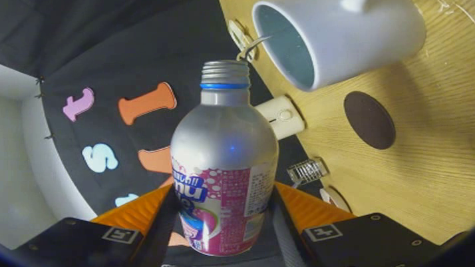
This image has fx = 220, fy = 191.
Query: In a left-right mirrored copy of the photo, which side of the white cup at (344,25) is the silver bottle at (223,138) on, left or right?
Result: right
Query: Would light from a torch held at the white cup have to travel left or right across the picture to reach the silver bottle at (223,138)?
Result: left
